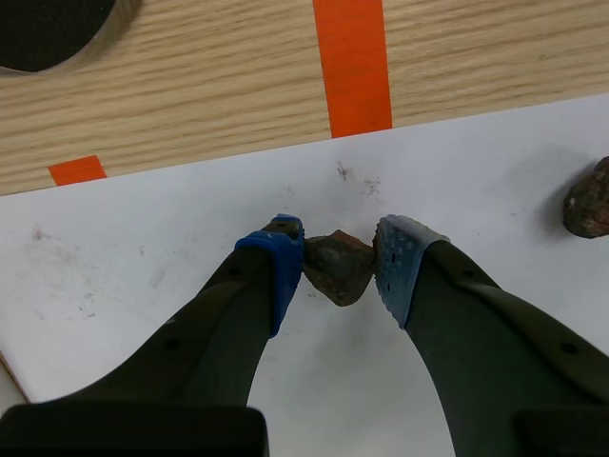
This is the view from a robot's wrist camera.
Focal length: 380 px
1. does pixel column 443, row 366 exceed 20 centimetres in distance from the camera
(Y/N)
N.
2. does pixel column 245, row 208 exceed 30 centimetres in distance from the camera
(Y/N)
N.
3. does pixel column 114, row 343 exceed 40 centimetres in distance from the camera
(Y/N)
N.
